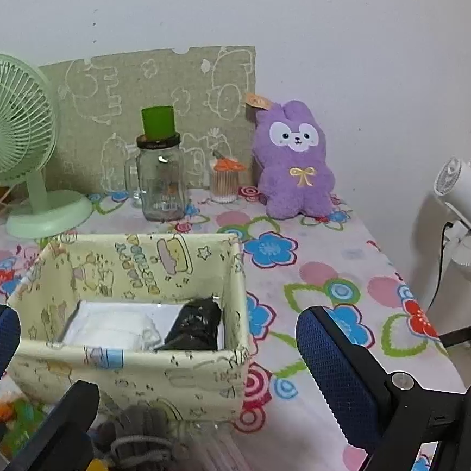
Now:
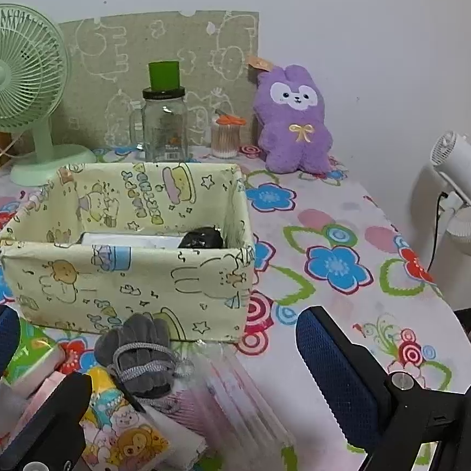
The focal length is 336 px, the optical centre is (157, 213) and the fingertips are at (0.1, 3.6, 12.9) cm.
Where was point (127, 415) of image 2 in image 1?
out of view
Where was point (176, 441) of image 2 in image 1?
out of view
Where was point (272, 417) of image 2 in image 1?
out of view
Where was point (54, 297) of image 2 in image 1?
[50, 386]
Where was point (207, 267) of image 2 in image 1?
[201, 369]
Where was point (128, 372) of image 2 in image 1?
[126, 461]
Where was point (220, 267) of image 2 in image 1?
[214, 368]
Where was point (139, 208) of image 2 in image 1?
[134, 279]
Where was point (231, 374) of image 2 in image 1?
[225, 457]
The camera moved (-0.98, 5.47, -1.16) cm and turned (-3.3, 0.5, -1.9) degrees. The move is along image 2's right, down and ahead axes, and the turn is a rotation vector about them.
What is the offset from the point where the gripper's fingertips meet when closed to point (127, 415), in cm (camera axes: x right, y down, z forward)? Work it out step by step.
In image 1: out of view, so can't triangulate
Estimated depth ≈ 16.9 cm
Right of the camera ≈ -1.7 cm
Down from the camera ≈ 11.8 cm
Offset = (right, down, depth) − fingertips = (-1.7, 11.8, 16.9) − (0.1, 3.6, 12.9) = (-1.8, 8.2, 4.0) cm
Is that point where the fingertips would close? no
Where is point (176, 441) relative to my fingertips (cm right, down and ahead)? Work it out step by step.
In image 1: out of view, so can't triangulate
Estimated depth ≈ 17.4 cm
Right of the camera ≈ 1.2 cm
Down from the camera ≈ 14.3 cm
Offset = (right, down, depth) − fingertips = (1.2, 14.3, 17.4) − (0.1, 3.6, 12.9) = (1.1, 10.7, 4.5) cm
Is that point where the fingertips would close? no
